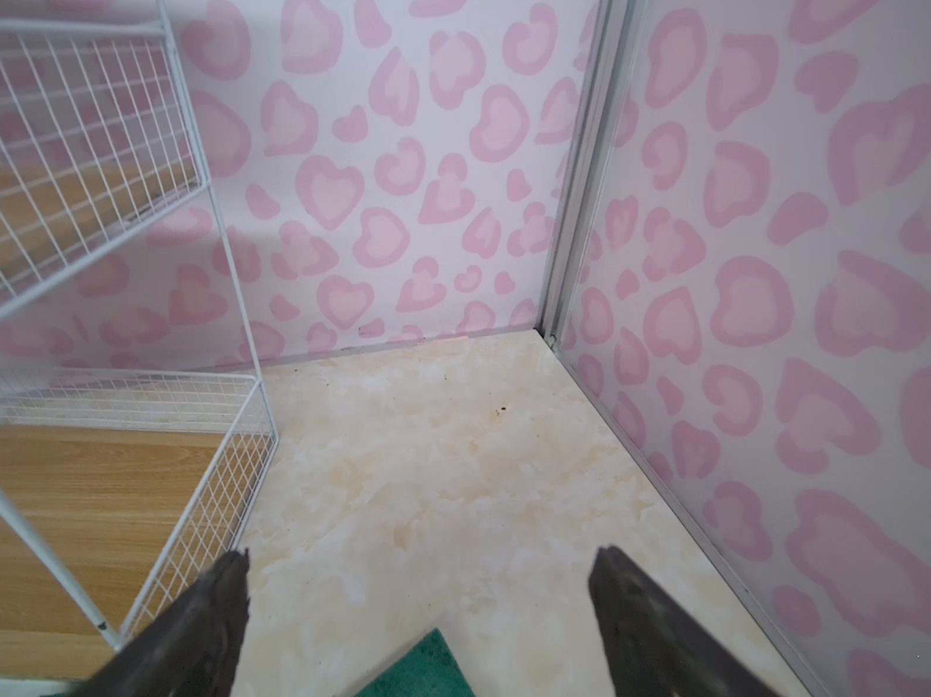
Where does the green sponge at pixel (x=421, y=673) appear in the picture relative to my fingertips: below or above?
below

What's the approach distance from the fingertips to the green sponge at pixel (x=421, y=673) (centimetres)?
7.2

